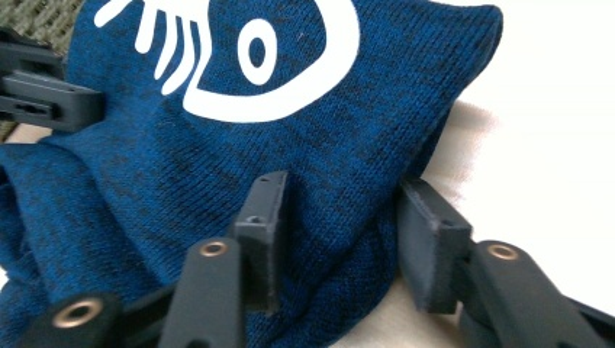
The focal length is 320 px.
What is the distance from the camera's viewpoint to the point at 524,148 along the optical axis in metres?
0.10

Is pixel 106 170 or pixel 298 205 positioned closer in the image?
pixel 298 205

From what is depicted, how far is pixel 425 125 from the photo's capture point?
0.08 metres

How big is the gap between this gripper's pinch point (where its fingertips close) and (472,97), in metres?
0.07

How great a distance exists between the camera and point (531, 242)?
93 millimetres

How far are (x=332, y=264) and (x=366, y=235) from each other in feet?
0.04

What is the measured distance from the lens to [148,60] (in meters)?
0.15

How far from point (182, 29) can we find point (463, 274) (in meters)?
0.14

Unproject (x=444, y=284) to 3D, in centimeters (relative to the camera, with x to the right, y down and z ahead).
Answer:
(3.0, 2.4, 6.9)

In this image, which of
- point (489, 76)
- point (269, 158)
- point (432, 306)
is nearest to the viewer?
point (432, 306)

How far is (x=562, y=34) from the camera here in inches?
4.50

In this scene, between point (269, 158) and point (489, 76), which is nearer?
point (269, 158)

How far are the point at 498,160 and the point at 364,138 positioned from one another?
0.06m

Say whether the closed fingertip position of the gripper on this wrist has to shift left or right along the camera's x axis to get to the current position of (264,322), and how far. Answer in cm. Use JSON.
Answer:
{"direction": "left", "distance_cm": 2.0}

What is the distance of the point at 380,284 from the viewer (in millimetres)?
86

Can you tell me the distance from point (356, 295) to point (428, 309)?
19mm

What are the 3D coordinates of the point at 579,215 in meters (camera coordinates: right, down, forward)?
(0.079, 0.012, 0.091)

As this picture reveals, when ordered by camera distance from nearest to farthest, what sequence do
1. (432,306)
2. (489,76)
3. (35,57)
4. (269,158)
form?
(432,306)
(269,158)
(489,76)
(35,57)

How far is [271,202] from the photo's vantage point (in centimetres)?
7.7

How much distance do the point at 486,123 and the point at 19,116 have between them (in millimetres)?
218

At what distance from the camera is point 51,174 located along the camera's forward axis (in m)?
0.13

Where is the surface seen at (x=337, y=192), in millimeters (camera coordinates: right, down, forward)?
(8, 5, 83)

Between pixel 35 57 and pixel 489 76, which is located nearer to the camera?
pixel 489 76

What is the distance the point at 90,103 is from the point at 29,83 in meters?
0.03

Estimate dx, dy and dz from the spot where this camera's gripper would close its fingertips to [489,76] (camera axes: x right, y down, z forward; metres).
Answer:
(0.061, -0.044, 0.007)

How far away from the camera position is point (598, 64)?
10.5 centimetres

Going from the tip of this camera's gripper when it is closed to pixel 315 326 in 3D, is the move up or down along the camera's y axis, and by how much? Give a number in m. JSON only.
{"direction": "down", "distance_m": 0.034}
